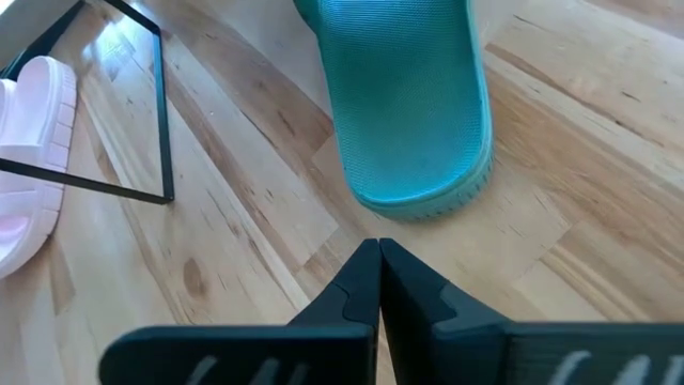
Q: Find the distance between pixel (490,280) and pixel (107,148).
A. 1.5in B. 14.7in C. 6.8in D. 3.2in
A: B
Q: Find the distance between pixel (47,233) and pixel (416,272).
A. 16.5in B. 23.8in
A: A
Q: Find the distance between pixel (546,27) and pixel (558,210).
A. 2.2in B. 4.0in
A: B
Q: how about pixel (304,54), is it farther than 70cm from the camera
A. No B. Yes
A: A
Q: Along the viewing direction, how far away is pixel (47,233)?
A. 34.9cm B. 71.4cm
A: A
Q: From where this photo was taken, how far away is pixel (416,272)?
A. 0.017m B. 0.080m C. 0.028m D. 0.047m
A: B
